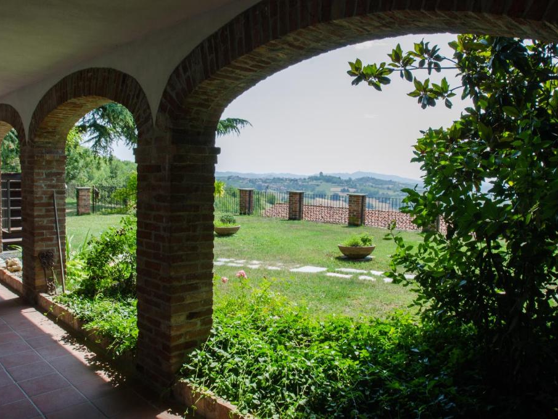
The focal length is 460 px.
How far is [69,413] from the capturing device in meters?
3.15

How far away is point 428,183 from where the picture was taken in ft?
9.73

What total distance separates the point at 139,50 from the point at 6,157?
1698cm

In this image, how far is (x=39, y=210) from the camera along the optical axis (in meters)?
5.65

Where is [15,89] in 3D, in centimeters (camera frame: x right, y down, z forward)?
(-344, -157, 602)

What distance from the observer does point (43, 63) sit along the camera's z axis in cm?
460

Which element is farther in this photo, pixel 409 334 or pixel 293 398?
pixel 409 334

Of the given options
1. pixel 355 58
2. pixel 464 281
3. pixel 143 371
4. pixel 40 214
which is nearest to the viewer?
pixel 464 281

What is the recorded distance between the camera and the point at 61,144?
566cm

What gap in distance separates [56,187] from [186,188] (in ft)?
10.3

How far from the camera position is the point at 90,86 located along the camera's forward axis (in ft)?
14.2

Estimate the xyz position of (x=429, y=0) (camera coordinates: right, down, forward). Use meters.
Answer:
(0.61, -0.84, 1.87)

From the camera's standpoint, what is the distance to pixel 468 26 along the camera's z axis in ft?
6.51

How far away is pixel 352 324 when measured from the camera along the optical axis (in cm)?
378

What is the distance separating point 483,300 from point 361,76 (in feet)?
5.37

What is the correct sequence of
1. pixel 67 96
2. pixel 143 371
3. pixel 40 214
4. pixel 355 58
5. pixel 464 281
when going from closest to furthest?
pixel 464 281, pixel 355 58, pixel 143 371, pixel 67 96, pixel 40 214

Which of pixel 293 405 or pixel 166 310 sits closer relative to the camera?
pixel 293 405

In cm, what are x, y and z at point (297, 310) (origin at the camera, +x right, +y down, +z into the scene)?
(17, 91, 416)

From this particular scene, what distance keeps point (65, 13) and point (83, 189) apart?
16968mm

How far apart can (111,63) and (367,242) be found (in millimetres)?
6852

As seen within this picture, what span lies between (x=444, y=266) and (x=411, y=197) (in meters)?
0.50

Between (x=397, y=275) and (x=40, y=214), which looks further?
(x=40, y=214)

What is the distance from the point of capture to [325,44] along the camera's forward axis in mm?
2625
